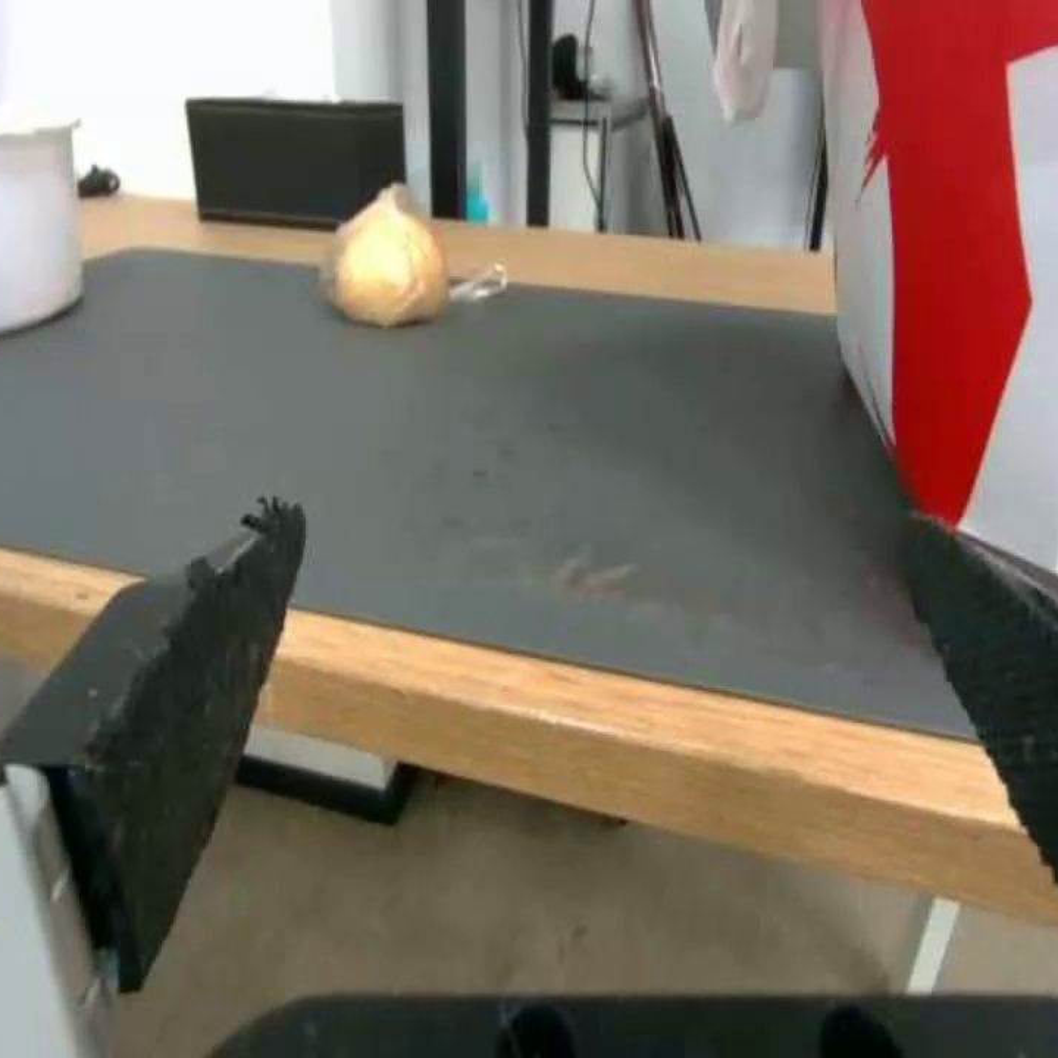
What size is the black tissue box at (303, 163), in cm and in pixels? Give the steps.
Real size ≈ 22.7 cm
Edges: (192, 160), (404, 167)
Apparent size = √((404 − 192)² + (167 − 160)²) = 212 px
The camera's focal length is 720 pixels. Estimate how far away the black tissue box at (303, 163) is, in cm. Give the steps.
Depth = focal length × real size ÷ apparent size = 720 × 22.7 ÷ 212 = 77.1 cm
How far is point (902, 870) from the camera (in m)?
0.207
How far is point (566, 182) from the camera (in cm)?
183.5
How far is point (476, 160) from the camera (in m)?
1.193
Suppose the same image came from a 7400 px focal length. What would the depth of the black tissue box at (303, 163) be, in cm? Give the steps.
Depth = focal length × real size ÷ apparent size = 7400 × 22.7 ÷ 212 = 792.4 cm
